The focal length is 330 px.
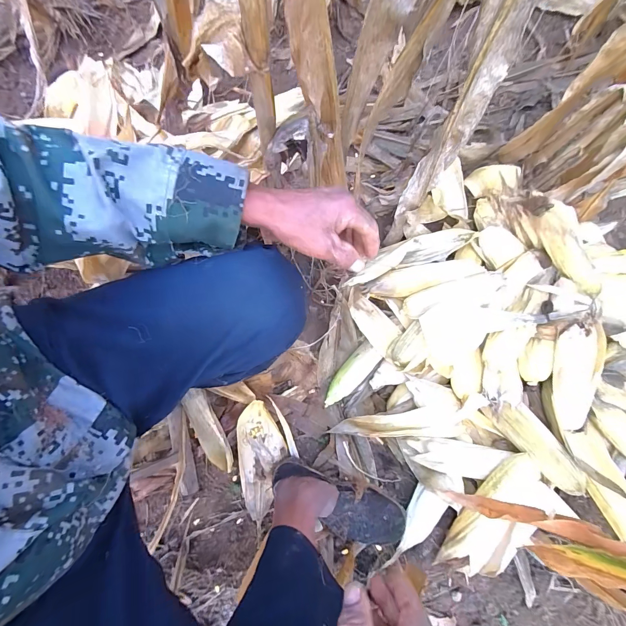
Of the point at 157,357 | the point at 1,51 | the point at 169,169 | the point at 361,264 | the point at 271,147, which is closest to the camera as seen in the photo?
the point at 169,169

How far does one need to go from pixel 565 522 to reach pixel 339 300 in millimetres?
503

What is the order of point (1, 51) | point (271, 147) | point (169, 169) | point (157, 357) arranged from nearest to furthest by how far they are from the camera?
point (169, 169)
point (157, 357)
point (271, 147)
point (1, 51)

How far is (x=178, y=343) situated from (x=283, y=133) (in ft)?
0.99

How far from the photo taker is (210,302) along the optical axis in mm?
317

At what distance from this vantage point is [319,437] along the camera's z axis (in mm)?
754

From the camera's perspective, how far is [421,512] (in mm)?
670

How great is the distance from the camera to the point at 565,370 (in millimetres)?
655

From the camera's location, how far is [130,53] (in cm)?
94.4

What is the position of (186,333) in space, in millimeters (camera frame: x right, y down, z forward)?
(-124, 20, 323)

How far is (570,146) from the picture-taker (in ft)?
2.21

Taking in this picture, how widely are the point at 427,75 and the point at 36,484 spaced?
1205 millimetres

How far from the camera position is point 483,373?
68.2cm

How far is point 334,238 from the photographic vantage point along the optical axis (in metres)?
0.35

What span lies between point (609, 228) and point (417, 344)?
2.010 feet

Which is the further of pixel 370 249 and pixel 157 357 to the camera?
pixel 370 249

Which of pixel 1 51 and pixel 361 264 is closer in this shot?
pixel 361 264

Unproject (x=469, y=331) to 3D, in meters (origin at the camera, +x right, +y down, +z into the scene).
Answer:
(0.332, 0.039, 0.697)

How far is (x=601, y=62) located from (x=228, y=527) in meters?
1.11

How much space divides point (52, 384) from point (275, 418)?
19.13 inches

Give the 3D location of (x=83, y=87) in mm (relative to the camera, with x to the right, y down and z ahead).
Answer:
(-404, -398, 580)

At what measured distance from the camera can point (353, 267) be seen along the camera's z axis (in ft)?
1.28

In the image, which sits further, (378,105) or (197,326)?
(378,105)
